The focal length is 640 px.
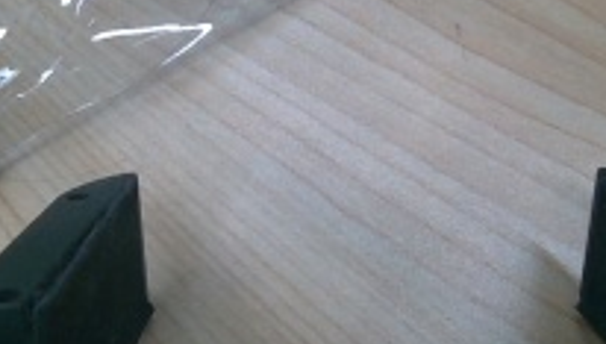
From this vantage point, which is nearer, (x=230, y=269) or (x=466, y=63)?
(x=230, y=269)

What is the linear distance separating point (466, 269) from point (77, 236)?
6.4 cm

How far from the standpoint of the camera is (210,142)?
0.121m

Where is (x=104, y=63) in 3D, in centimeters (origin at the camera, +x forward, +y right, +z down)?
(13.0, -4.0, -2.2)

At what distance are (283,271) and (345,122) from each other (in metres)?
0.032

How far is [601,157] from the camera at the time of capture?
11.8 cm

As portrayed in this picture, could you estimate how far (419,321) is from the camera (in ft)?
0.338

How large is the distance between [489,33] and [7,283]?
105 mm

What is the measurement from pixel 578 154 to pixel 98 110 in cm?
9.2

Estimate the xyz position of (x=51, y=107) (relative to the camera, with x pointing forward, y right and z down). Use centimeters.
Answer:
(12.5, -4.9, -1.3)

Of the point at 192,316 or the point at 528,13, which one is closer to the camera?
the point at 192,316

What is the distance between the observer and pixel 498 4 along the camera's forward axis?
13.7cm

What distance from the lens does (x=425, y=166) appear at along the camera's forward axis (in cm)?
11.7

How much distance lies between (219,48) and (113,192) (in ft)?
0.188

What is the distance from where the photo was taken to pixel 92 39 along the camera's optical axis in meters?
0.133

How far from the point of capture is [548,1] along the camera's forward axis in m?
0.137

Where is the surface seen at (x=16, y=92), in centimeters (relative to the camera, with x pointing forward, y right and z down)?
(12.7, -5.7, -1.6)

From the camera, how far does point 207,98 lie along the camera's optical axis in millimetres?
126

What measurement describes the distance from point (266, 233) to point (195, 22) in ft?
0.169

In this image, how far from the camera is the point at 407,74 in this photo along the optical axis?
0.419ft

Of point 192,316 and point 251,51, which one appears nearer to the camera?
point 192,316
